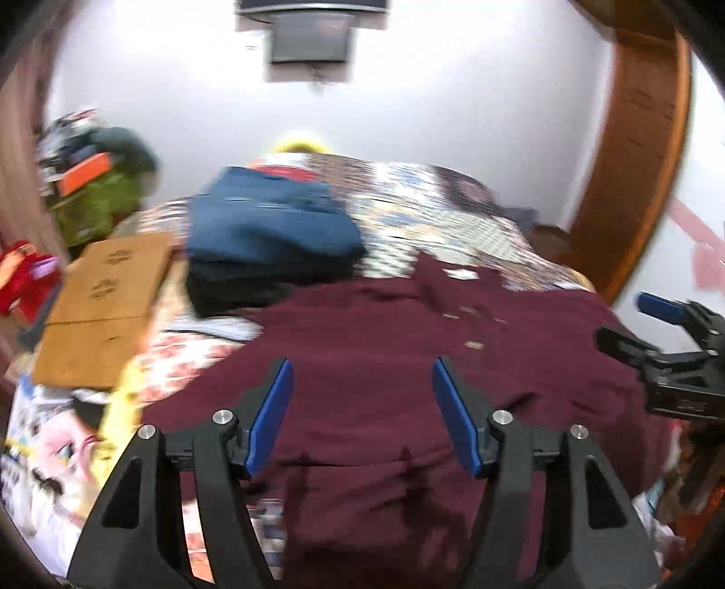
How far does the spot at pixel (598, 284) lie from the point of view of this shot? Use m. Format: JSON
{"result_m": 1.477}

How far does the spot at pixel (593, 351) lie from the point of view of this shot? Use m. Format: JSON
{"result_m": 0.286}

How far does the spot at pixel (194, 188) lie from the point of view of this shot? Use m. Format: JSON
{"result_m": 1.305}

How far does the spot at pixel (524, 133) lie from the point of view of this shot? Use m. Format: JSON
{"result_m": 1.374}

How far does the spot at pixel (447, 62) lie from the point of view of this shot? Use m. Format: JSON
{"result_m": 1.053}

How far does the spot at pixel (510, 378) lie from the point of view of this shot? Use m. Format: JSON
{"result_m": 0.282}

